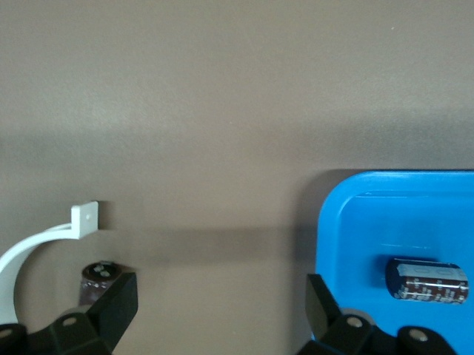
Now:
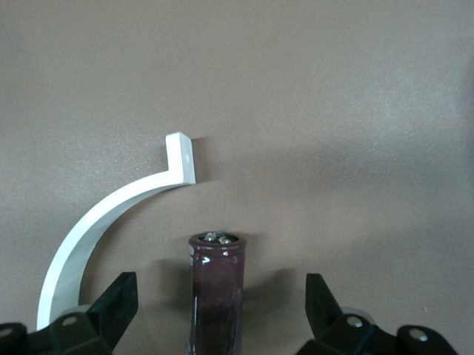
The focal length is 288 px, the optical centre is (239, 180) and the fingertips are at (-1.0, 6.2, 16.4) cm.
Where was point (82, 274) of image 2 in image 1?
[13, 290]
